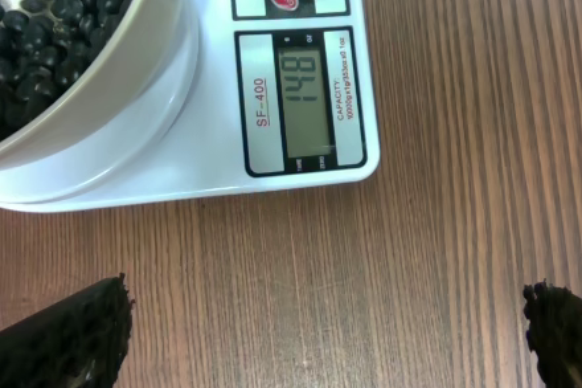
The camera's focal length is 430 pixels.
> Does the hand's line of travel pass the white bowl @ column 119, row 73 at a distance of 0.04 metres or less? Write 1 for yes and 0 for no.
0
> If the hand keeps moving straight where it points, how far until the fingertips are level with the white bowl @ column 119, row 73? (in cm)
4.8
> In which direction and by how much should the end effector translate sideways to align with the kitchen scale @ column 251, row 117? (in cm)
4.0 left
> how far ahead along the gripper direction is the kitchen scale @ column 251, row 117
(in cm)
11.2
